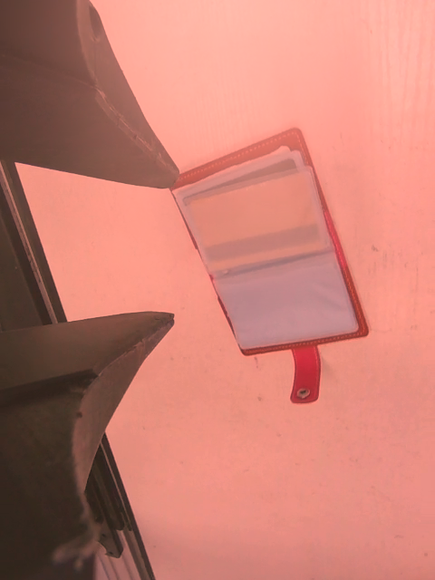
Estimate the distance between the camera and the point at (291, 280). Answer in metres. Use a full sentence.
The point at (291, 280) is at a depth of 0.290 meters.
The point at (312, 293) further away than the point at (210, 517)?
No
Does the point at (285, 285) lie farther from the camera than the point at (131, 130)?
Yes
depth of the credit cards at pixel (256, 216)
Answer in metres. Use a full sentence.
The estimated depth of the credit cards at pixel (256, 216) from the camera is 0.276 meters.
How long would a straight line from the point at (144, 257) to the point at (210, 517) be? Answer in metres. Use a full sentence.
The straight-line distance between the point at (144, 257) and the point at (210, 517) is 0.334 meters.
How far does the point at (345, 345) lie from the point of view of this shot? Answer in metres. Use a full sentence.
Looking through the camera, the point at (345, 345) is about 0.310 meters away.
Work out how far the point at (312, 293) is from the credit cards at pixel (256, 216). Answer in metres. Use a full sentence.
The segment joining the point at (312, 293) and the credit cards at pixel (256, 216) has a length of 0.070 meters.
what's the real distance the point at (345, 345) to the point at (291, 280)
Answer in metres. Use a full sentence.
A straight line from the point at (345, 345) to the point at (291, 280) would be 0.070 meters long.
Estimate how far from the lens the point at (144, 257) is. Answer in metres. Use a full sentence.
The camera sees the point at (144, 257) at a depth of 0.332 meters.
